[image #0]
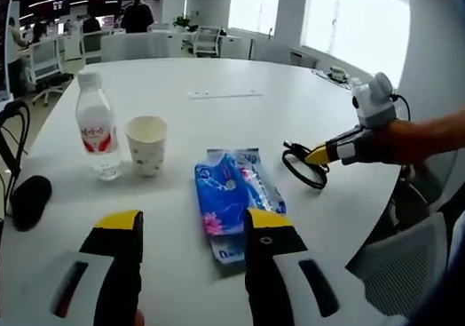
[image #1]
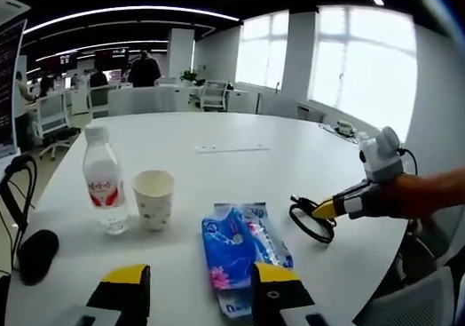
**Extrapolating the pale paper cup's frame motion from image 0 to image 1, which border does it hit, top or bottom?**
bottom

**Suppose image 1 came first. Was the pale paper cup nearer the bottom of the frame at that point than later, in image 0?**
yes

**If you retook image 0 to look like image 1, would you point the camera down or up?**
up

